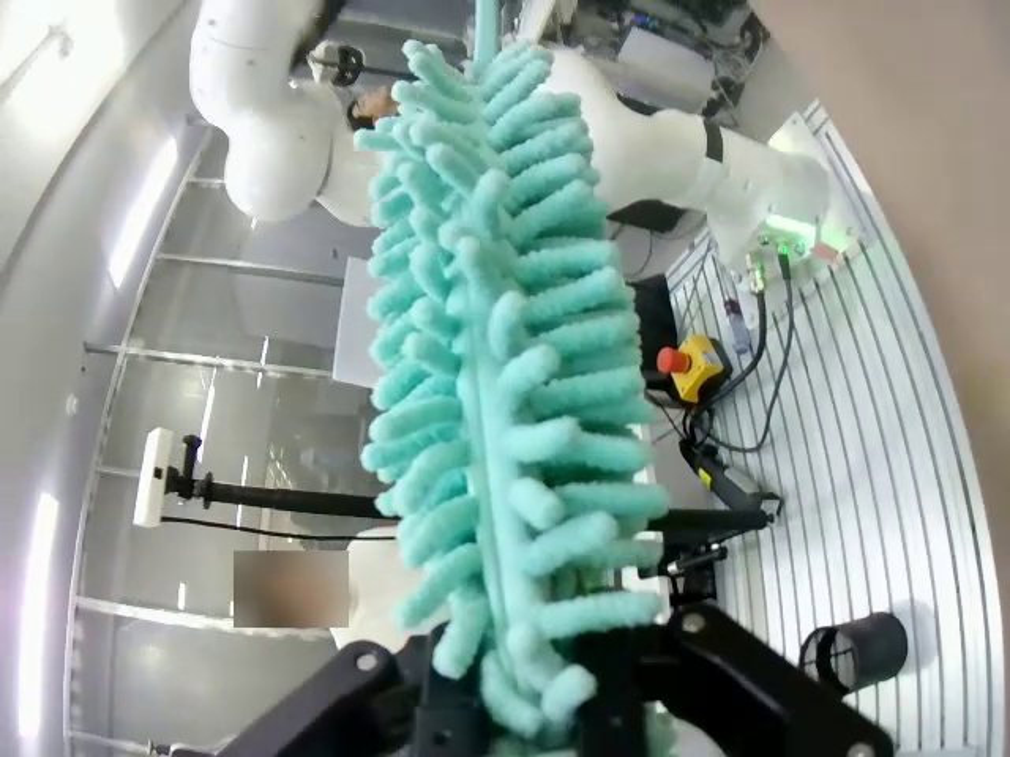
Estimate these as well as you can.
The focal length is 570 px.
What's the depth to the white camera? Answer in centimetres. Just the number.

36.5

